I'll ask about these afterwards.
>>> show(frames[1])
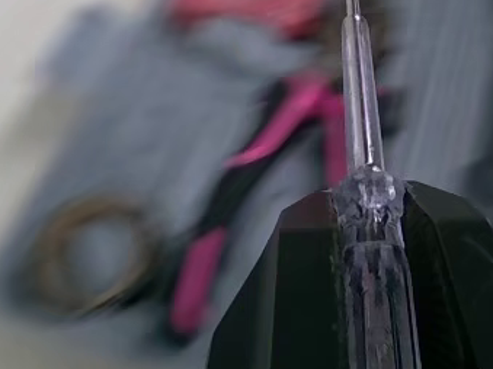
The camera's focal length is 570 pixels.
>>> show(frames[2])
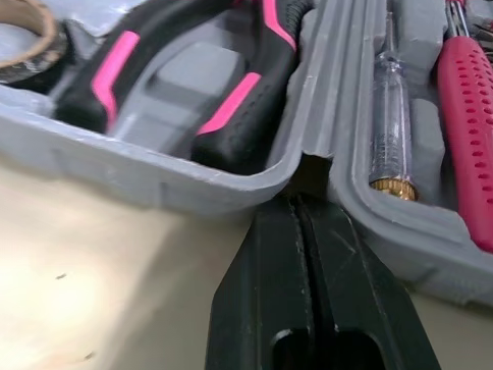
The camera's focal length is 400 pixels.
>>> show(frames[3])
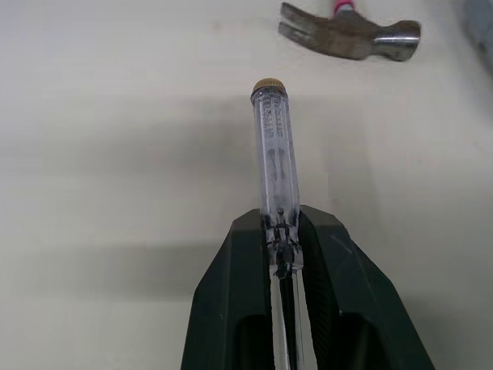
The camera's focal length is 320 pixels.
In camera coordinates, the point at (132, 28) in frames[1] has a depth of 0.23m.
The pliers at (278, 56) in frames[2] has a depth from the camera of 0.11m.
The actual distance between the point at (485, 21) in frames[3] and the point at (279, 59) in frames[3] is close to 0.11m.
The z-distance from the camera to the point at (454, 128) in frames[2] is 0.12m.
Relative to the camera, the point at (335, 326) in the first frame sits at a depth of 0.06m.
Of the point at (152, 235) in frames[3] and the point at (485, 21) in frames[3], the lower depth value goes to the point at (152, 235) in frames[3].
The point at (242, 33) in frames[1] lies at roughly 0.22m from the camera.
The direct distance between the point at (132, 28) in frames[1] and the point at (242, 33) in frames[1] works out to 0.05m.
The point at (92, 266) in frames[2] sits 0.09m from the camera.
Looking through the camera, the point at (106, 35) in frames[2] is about 0.11m away.
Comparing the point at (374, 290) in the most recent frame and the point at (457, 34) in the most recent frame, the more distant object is the point at (457, 34) in the most recent frame.
